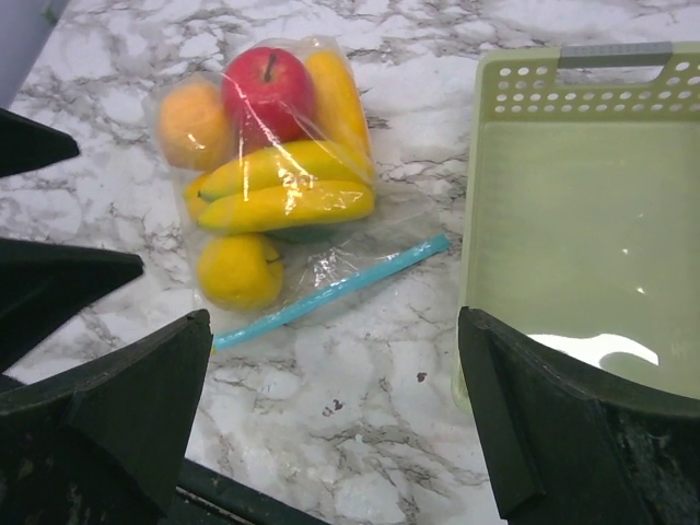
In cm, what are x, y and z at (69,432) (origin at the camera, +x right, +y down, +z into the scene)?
(-5.0, 2.9, 7.4)

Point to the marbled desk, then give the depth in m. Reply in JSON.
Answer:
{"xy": [361, 439], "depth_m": 0.372}

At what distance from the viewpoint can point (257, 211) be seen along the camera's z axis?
34.9cm

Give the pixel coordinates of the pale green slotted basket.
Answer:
(473, 219)

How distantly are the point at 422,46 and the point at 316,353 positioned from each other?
1.162ft

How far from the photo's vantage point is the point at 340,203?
355mm

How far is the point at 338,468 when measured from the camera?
36.9 cm

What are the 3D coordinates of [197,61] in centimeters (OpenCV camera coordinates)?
(-20.0, -26.2, 54.6)

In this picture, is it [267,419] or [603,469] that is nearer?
[603,469]

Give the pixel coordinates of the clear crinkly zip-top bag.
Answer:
[340,257]

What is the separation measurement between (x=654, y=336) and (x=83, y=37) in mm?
787

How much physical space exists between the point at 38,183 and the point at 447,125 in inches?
20.32

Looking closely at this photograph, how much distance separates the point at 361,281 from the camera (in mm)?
385

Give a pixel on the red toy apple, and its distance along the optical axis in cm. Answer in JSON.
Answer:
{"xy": [268, 82], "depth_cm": 33.1}

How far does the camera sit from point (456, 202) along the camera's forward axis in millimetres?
414

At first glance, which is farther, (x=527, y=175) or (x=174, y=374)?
(x=527, y=175)

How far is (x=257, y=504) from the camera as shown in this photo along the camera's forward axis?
0.38 m

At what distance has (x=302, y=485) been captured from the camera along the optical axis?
1.221 ft

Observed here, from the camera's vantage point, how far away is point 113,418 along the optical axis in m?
0.09

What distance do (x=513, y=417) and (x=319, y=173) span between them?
0.28 meters

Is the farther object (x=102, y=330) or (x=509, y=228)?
(x=102, y=330)
